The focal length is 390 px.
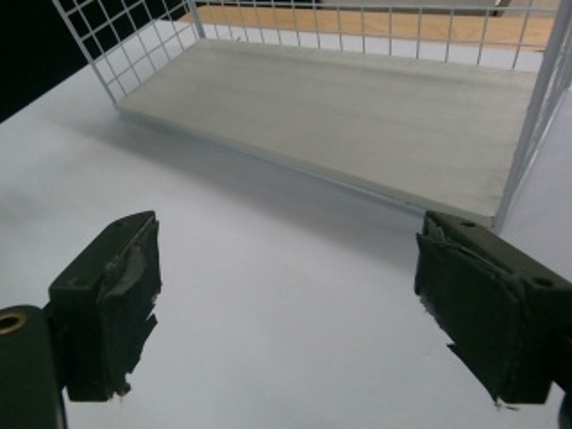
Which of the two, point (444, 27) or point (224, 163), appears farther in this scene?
point (444, 27)

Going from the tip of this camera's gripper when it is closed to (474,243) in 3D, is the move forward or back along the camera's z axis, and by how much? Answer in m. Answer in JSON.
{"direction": "back", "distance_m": 0.026}

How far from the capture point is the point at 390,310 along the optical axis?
0.733 feet

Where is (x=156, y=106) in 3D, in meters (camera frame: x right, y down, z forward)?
(-0.137, -0.114, 0.400)

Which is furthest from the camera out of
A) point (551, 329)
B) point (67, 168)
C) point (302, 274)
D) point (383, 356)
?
point (67, 168)

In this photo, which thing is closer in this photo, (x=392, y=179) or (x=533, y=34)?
(x=392, y=179)

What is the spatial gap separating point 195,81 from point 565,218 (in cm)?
34.8

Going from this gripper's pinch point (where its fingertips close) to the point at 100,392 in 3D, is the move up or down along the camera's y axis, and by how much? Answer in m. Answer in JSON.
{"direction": "down", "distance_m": 0.025}

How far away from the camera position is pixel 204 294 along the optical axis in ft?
0.834

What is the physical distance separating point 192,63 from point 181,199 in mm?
210

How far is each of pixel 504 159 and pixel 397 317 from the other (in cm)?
12.6

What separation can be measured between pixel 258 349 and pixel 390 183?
137 millimetres

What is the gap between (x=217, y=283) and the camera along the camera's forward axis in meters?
0.258

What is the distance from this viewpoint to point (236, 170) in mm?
328

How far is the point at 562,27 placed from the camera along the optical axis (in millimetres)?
165

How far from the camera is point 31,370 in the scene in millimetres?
52

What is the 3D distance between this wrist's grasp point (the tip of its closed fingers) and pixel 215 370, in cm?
13.9

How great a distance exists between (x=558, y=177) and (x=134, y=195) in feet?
1.034

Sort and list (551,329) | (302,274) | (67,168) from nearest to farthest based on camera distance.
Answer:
(551,329), (302,274), (67,168)

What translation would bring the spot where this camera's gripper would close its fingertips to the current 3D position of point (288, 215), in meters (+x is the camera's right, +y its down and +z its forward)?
(0.002, -0.008, 0.172)

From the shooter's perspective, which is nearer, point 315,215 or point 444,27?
point 315,215

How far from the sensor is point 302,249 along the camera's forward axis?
0.263 metres

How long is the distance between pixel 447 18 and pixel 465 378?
1.307 feet

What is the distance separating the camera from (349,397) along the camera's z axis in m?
0.197

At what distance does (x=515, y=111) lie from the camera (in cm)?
28.5

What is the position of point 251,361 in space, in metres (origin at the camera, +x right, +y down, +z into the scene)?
(-0.020, 0.083, 0.218)

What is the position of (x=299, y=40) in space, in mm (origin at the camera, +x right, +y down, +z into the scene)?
(15, -206, 459)
